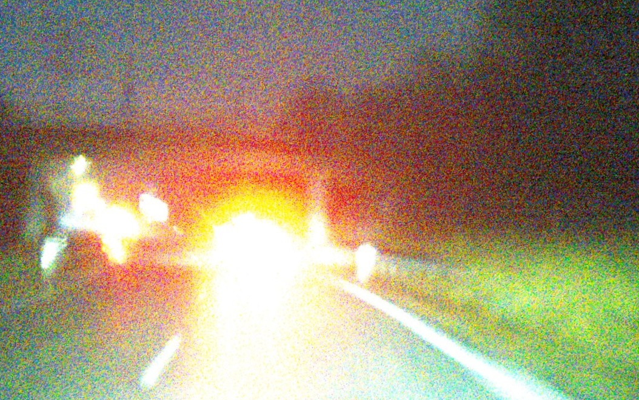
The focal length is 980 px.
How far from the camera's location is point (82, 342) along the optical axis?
13453mm

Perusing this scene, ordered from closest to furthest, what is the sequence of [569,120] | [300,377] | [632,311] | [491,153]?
[300,377]
[632,311]
[569,120]
[491,153]

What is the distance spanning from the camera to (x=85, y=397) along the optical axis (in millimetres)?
8998

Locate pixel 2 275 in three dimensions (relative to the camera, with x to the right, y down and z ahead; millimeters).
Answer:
(-9406, 2122, 28800)

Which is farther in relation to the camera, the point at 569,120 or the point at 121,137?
the point at 121,137

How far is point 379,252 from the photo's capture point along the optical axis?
30.6 m

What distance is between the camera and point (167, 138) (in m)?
49.2

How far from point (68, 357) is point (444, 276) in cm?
1731

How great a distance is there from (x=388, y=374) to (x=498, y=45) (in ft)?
84.6

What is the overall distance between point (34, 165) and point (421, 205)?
18984 mm

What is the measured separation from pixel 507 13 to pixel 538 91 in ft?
18.2

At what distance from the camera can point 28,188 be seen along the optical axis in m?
47.5

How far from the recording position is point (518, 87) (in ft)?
108

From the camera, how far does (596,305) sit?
1759 cm

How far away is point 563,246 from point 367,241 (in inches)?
321

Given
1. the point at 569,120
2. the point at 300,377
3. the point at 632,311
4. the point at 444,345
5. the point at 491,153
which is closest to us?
the point at 300,377

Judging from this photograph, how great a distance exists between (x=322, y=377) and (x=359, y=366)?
130 cm

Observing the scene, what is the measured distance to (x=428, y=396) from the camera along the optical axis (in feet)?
30.5

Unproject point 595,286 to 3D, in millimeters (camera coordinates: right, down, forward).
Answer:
(5200, 1562, 18559)

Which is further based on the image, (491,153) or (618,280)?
(491,153)

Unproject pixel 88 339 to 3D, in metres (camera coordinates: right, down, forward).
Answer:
(-3.27, 1.88, 13.74)

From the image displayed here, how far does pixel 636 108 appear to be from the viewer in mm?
21860

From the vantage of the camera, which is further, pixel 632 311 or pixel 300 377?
pixel 632 311
